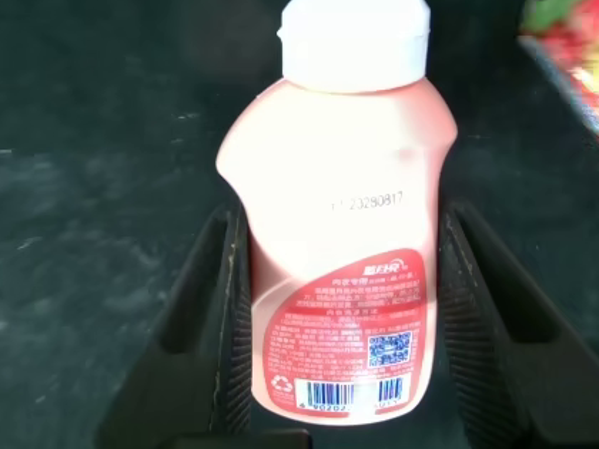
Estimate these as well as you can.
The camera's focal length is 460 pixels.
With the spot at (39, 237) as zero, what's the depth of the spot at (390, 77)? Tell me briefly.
-56 mm, approximately.
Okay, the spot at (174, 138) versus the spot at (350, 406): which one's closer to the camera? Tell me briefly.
Closer: the spot at (350, 406)
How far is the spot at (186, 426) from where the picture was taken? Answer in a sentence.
Its depth is about 67 mm.
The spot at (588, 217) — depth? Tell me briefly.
154 mm, roughly.
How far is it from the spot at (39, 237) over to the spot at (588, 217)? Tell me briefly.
Best guess: 182 mm.
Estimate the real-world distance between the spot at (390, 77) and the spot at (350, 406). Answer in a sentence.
That's roughly 78 mm.
